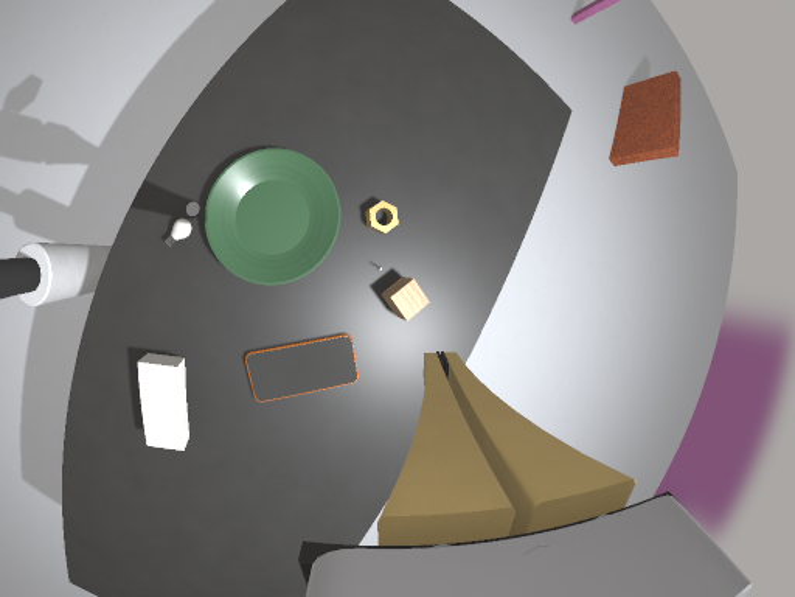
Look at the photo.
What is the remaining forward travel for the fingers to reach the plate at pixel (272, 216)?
24.7 centimeters

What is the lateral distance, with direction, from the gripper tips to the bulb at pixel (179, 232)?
left by 28.4 centimeters

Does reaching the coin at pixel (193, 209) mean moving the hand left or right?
left

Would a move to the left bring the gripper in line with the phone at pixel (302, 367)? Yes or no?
yes

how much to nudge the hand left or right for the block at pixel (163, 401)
left by 31.4 centimeters

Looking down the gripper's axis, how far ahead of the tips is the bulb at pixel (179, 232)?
18.7 centimeters

